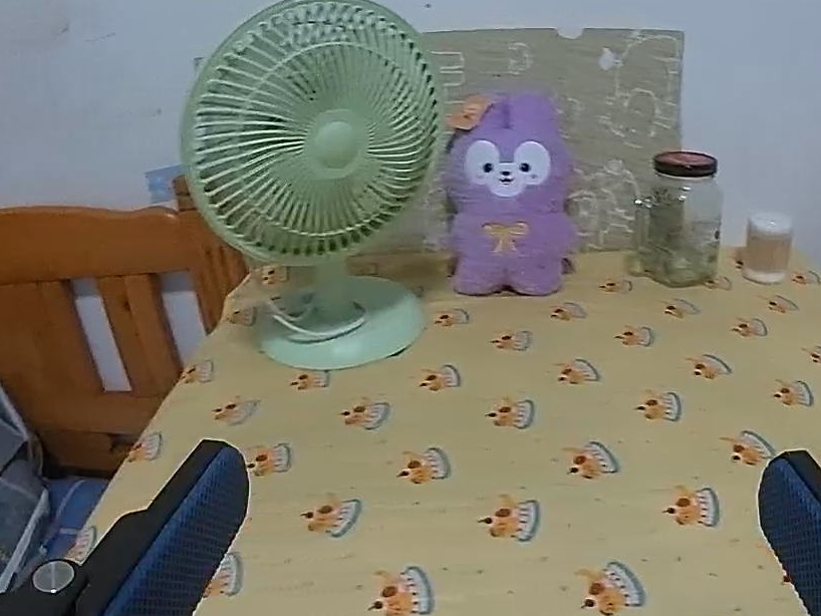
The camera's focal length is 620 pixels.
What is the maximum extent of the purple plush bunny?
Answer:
I'd say 9 inches.
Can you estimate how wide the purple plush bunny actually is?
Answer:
It's about 5 inches across.
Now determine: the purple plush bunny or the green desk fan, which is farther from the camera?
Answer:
That's the purple plush bunny.
